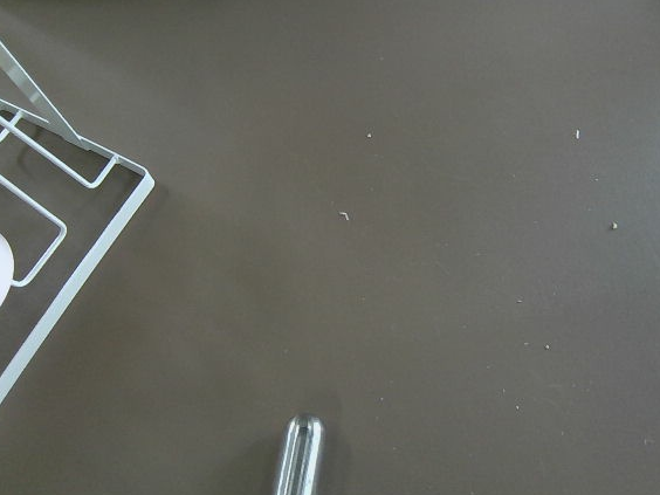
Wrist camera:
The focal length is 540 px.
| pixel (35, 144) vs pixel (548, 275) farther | pixel (548, 275) |
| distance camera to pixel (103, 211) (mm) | 357 |
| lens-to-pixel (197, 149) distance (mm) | 376 |
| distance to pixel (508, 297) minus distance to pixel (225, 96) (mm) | -53 |
